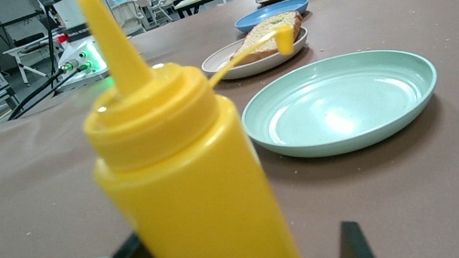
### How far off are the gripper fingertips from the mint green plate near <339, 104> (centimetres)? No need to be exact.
Approx. 24 cm

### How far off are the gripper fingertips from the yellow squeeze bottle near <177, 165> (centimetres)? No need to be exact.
Approx. 8 cm

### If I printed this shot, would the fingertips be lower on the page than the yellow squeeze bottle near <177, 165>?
Yes

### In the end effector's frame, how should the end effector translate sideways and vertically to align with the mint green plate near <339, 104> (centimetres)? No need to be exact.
8 cm right and 3 cm up

